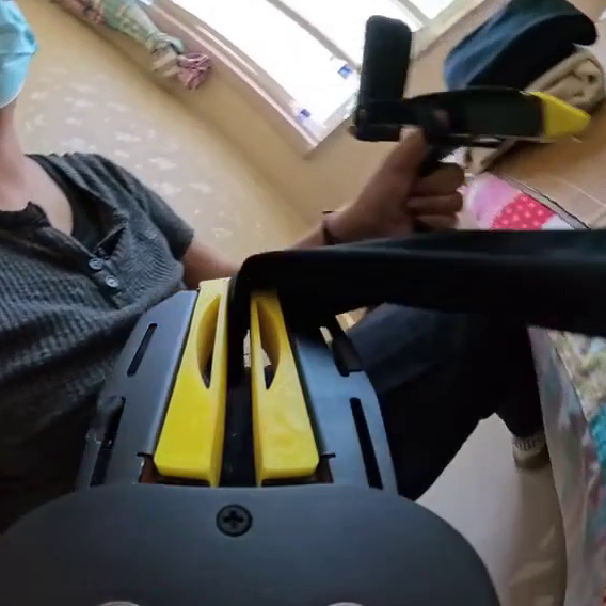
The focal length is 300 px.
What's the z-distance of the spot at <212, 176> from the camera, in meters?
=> That's 1.337 meters.
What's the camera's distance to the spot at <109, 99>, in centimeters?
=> The spot at <109, 99> sits about 103.5 centimeters away.
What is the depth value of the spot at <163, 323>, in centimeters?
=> I'd say 8.9 centimeters.
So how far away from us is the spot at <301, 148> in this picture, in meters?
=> I'd say 1.608 meters.
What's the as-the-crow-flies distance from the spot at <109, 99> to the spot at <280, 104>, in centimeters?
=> Estimated: 97.7 centimeters.
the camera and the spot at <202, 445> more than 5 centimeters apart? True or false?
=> true
